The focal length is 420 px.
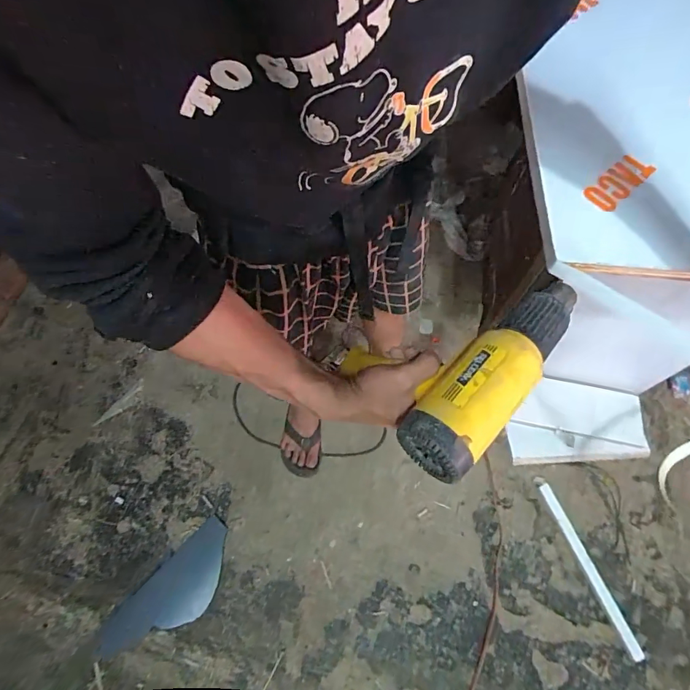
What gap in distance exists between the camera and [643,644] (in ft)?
3.29

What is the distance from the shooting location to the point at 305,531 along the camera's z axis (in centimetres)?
109.2

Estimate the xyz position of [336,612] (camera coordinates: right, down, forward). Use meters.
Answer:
(-0.020, 0.649, 1.020)

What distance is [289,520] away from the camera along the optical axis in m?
1.10

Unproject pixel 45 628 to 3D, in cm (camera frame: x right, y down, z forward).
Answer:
(-72.9, 69.0, 102.4)

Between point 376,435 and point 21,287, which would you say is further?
point 21,287

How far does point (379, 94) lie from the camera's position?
25.2cm

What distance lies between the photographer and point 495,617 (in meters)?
1.03

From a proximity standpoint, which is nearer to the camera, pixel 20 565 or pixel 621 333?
pixel 20 565

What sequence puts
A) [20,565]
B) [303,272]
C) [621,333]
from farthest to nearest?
[621,333], [20,565], [303,272]

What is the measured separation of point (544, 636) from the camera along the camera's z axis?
1.02m

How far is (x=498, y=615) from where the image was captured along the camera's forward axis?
1031 mm

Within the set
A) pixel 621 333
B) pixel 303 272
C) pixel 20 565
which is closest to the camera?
pixel 303 272

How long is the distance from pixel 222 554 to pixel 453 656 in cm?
61.0

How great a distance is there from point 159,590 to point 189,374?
0.57m

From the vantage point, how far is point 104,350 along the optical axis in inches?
52.30

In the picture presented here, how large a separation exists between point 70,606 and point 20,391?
64.3cm

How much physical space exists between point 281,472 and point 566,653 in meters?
0.81

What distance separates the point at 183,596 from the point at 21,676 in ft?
1.22

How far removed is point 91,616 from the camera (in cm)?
101.5

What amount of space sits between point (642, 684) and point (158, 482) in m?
1.28

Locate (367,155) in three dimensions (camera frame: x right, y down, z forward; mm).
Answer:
(16, -136, 300)
